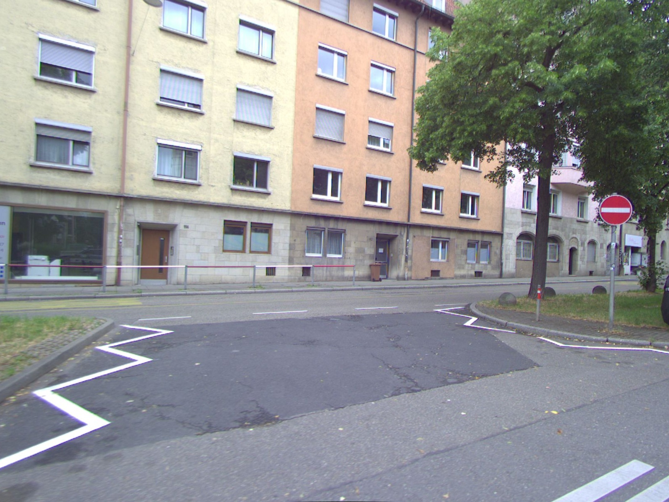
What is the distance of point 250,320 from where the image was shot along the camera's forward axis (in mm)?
8609

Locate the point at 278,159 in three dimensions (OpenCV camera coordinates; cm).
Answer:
(-259, -409, 1930)

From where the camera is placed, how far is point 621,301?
11728mm

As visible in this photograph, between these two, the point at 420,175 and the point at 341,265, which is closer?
the point at 341,265

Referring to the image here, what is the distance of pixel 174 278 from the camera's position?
56.0 feet

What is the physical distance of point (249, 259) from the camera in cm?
1863

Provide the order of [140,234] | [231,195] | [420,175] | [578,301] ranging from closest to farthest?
[578,301], [140,234], [231,195], [420,175]

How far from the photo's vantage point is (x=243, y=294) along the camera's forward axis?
14182mm

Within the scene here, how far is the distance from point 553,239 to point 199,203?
85.9ft

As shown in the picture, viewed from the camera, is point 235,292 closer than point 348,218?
Yes

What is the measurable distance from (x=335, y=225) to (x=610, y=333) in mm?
14266

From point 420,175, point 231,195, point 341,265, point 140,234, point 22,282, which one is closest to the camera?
point 22,282

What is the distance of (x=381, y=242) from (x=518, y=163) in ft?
42.2

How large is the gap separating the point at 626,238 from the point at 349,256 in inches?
1158

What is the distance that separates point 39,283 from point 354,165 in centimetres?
1425

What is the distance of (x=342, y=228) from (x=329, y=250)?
1.33 metres

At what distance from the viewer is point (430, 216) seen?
24.0m

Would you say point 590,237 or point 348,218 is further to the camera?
point 590,237

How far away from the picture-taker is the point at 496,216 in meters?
26.9

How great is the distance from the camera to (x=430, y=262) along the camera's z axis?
946 inches

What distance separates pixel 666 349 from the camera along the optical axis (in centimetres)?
672

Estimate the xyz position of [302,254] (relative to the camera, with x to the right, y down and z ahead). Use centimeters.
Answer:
(-152, 18, 1998)

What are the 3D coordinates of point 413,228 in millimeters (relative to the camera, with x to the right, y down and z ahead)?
(4514, -1223, 23345)
